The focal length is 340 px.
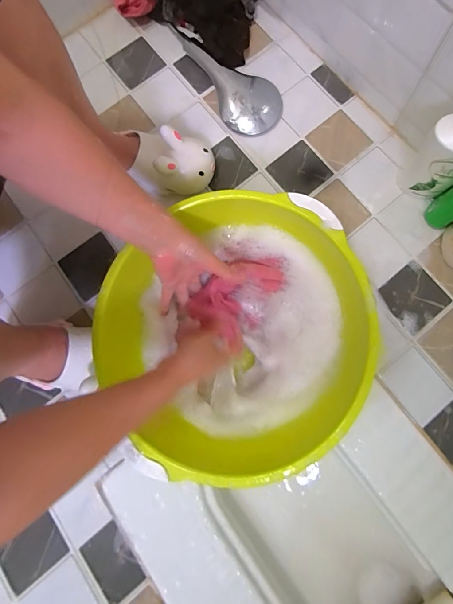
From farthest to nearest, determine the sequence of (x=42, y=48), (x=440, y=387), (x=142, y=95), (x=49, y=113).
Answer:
(x=142, y=95) > (x=440, y=387) > (x=42, y=48) > (x=49, y=113)

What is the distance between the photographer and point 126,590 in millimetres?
627

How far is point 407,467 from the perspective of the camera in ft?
1.860

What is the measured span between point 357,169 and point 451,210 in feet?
0.813

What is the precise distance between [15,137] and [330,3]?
0.531m

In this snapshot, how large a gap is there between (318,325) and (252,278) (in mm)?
123

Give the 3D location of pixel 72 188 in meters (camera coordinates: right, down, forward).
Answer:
(-0.156, -0.122, 0.357)

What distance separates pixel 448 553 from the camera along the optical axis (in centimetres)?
55.4

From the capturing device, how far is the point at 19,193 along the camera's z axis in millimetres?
680

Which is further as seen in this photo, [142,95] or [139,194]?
[142,95]

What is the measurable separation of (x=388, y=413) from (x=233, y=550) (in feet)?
1.028

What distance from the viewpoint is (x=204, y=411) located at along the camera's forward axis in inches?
22.22

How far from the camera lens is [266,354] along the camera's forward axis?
1.830ft

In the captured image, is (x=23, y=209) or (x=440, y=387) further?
(x=23, y=209)

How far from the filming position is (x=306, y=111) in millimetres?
597

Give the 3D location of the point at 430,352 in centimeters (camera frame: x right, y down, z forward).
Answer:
(34.0, 7.8, 55.5)

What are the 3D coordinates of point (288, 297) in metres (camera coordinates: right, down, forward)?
(0.102, -0.014, 0.542)

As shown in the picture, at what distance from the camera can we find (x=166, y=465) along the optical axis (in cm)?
46.9

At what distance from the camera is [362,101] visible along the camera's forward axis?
0.577 metres

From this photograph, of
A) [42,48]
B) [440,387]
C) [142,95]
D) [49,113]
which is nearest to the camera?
[49,113]

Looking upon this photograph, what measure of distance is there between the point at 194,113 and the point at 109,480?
2.159ft

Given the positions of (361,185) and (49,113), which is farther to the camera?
(361,185)

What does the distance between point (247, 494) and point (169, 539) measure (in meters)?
0.146
